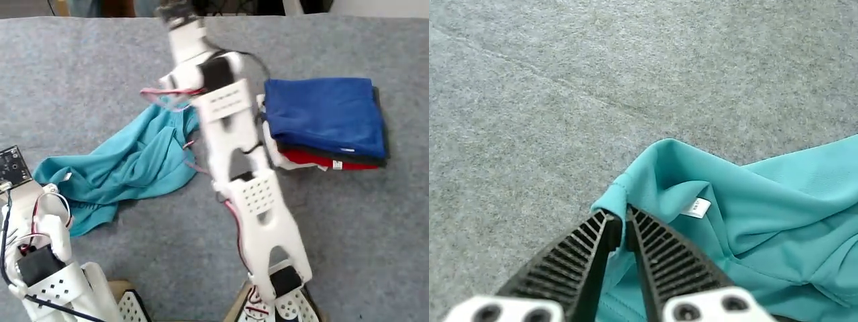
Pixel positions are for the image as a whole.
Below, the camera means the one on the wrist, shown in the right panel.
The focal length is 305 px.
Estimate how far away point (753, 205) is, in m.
0.18
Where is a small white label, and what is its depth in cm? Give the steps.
Pixel: (697, 208)
Edges: (690, 216), (708, 200)
Span in the image = √((708 − 690)² + (216 − 200)²) = 24 px
Real span ≈ 1.4 cm
Distance = focal length × real span ÷ span in the image = 305 × 1.4 ÷ 24 = 17.8 cm
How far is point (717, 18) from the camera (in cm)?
31.1
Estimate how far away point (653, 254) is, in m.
0.10
